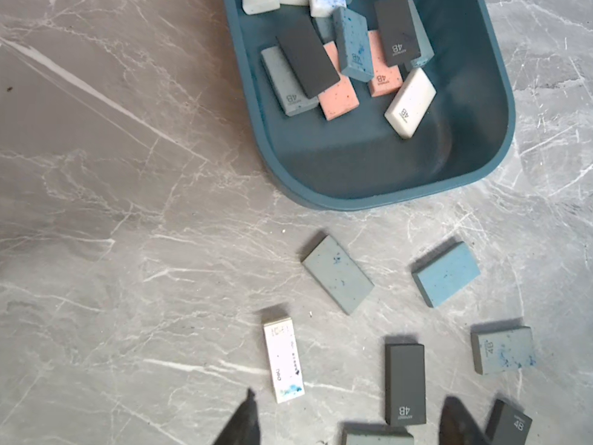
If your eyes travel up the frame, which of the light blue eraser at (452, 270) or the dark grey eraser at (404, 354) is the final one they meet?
the light blue eraser
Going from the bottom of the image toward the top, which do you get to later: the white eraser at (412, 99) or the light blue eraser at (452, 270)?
the white eraser
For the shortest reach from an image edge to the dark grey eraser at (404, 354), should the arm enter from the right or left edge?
right
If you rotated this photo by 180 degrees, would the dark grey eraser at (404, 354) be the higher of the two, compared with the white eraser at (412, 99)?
yes
